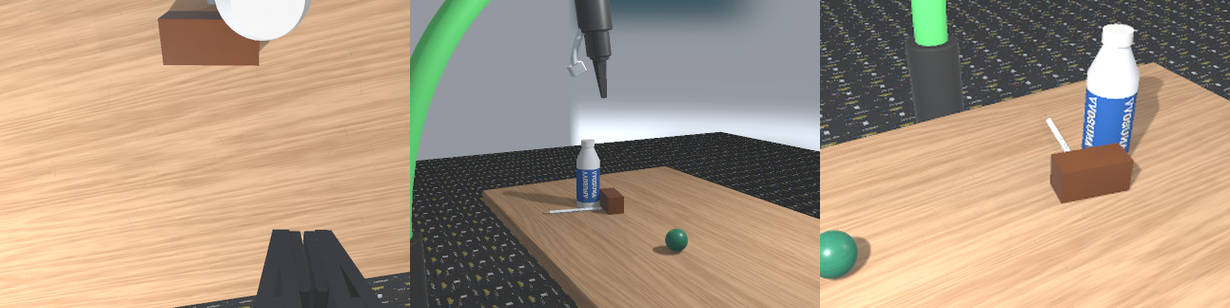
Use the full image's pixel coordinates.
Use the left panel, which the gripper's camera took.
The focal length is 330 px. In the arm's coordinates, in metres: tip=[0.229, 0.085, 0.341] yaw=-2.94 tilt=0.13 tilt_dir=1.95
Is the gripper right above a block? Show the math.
Block: at (204, 40)
Going straight down, the gripper lands at: (261, 25)
Gap right in the image ≈ -0.045 m
Gap up in the image ≈ -0.005 m
Image right, in the arm's axes = (cos(yaw), sin(yaw)) = (cos(-2.94), sin(-2.94)) = (-0.980, -0.200)
Image up, in the arm's axes = (-sin(yaw), cos(yaw)) = (0.200, -0.980)
Move = gap right × image right + gap up × image up = -0.045 × (-0.980, -0.200) + (-0.005) × (0.200, -0.980) = (0.043, 0.014) m
Goal = tip + move = (0.229, 0.085) + (0.043, 0.014) = (0.272, 0.099) m
Length of the move = √(0.043² + 0.014²) = 0.045 m
Lined up (within 0.02 m)? 0.045 ≥ 0.02, so no
